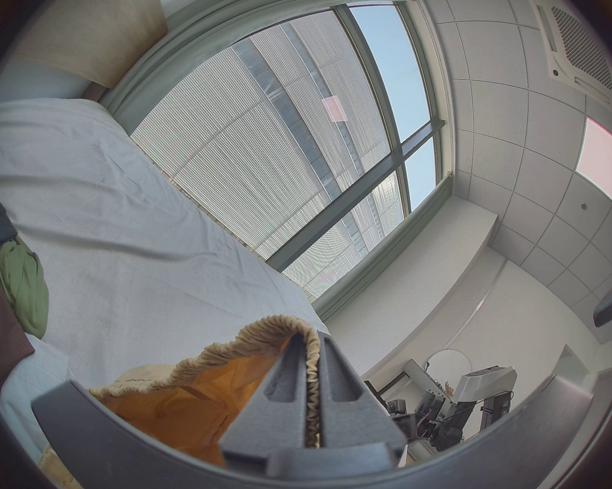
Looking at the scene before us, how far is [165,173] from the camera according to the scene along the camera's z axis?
2.598ft

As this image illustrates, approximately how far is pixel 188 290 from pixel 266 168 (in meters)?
0.968

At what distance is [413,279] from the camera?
6.096 ft

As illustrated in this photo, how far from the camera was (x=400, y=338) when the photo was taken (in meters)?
1.581

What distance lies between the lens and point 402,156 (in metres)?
1.480

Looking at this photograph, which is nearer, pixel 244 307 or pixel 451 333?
pixel 244 307

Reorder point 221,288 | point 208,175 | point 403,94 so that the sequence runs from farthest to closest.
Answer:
point 403,94, point 208,175, point 221,288

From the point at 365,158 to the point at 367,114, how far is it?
403mm

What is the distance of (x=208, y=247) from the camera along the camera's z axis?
661 mm

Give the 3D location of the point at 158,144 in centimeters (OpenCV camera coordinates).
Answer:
(-81.4, -55.1, 70.1)

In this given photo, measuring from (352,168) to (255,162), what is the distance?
0.855 metres

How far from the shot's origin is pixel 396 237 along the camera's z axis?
190.8cm

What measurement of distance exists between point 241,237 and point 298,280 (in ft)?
2.410

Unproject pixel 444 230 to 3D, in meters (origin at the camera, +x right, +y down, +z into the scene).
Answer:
(1.870, -0.181, 1.973)

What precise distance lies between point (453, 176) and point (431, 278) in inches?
59.35

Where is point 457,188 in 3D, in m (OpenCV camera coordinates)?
(2.231, -0.825, 1.992)

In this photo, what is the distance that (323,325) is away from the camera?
4.190 ft

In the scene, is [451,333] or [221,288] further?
[451,333]

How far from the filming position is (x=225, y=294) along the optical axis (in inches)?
21.14

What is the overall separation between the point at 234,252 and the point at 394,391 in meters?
2.541

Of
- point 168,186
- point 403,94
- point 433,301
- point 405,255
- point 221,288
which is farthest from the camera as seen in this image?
point 405,255

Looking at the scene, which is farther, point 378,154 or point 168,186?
point 378,154

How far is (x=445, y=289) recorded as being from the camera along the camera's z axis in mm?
1615
